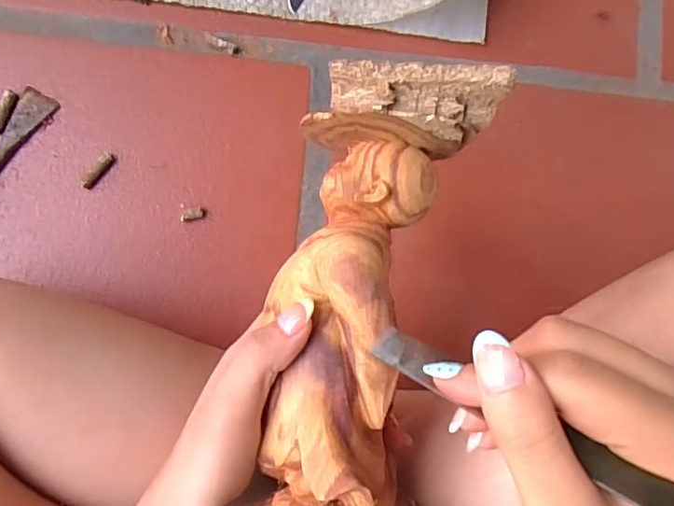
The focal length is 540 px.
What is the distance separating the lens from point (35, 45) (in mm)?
409

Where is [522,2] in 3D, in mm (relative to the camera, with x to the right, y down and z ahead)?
(148, -200, 433)

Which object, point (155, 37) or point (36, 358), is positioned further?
point (155, 37)

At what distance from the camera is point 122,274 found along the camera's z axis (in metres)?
0.383

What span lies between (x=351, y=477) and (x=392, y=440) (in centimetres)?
6.2

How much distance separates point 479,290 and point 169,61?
28.9 cm

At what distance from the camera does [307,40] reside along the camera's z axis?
0.414m

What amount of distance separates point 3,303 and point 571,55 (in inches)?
16.98

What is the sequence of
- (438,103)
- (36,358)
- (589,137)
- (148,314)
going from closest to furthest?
(438,103), (36,358), (148,314), (589,137)

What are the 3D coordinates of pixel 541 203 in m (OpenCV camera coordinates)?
(0.151, -0.037, 0.401)

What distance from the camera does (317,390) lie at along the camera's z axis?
0.718 ft

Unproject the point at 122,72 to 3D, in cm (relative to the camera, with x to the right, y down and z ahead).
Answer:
(-16.3, -13.7, 40.7)

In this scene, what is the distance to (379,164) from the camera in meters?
0.239

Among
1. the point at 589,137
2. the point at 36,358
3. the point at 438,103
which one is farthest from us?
the point at 589,137

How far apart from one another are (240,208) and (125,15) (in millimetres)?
176

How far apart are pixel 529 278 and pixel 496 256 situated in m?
0.030

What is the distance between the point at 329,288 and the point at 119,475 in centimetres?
14.0

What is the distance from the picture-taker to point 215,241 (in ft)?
1.285

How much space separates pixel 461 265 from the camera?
391mm

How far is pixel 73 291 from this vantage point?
37.6 cm

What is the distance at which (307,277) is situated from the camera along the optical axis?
230 mm

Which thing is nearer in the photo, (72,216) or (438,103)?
(438,103)

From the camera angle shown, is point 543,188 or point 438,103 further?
point 543,188
